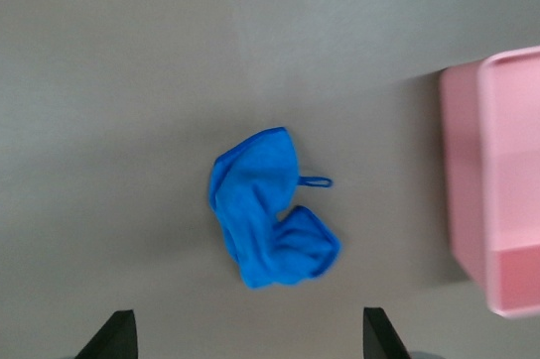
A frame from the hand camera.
### From fingertips to the pink bin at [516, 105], what's the distance?
381 millimeters

### Per the end effector's camera, does it need to go up or down to point at the cloth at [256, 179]?
Up

### Camera-to-cloth range?
364 millimeters

